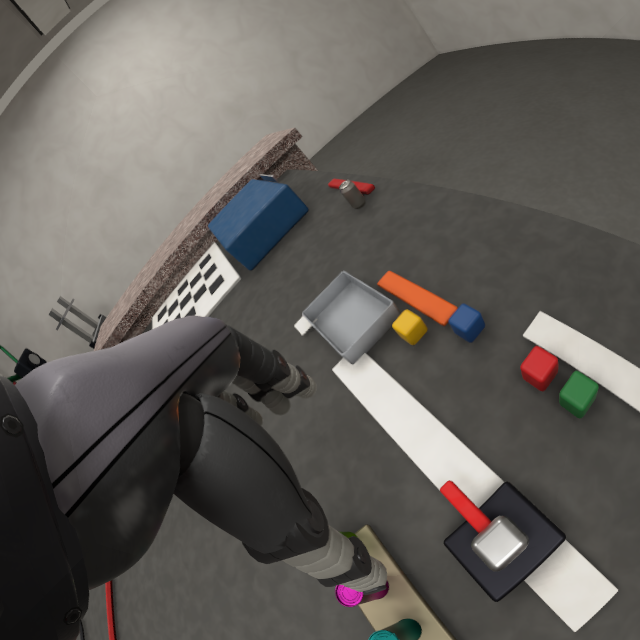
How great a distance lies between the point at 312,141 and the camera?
174.30 inches

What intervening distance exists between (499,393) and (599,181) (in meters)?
1.92

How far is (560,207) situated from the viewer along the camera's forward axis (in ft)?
4.92

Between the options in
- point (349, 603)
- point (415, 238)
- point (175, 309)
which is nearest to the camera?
point (349, 603)

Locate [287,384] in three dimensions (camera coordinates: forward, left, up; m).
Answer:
(0.169, 0.017, -0.034)

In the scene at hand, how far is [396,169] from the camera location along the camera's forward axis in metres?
2.83

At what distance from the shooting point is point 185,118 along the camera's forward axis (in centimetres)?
352.6

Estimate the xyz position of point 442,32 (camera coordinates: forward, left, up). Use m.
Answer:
(3.940, -2.139, 5.020)

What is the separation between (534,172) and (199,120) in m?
3.93

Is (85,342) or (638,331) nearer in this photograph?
(638,331)

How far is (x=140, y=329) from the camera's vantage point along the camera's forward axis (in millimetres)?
1919

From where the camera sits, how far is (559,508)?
327mm

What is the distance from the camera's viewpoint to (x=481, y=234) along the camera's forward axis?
2.287ft

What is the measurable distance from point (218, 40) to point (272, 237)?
4.05 meters

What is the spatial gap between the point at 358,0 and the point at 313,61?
1.54 meters

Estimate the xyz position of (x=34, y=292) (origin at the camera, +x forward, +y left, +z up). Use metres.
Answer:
(3.457, 4.059, 0.391)

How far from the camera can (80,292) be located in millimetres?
3823

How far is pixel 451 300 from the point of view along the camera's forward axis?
2.156 feet

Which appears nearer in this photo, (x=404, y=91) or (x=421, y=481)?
(x=421, y=481)

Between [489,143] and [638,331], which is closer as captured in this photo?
[638,331]

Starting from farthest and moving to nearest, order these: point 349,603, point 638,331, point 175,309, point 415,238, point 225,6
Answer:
point 225,6 → point 175,309 → point 415,238 → point 638,331 → point 349,603

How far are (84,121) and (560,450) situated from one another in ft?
16.42

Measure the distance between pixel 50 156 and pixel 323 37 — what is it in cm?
418.8
